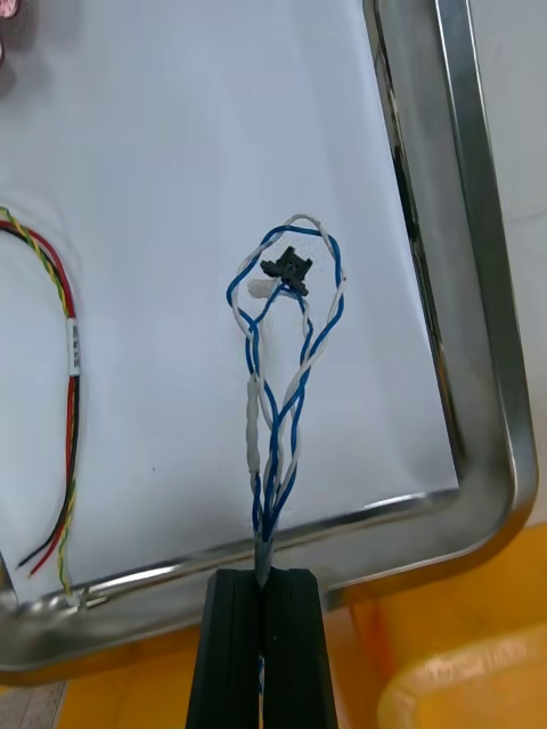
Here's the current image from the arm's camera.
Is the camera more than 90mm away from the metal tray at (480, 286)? Yes.
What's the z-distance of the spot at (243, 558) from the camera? Around 20.9cm.
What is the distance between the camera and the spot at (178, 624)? Around 19.1cm.
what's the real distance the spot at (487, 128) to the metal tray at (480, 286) Around 5.2cm.
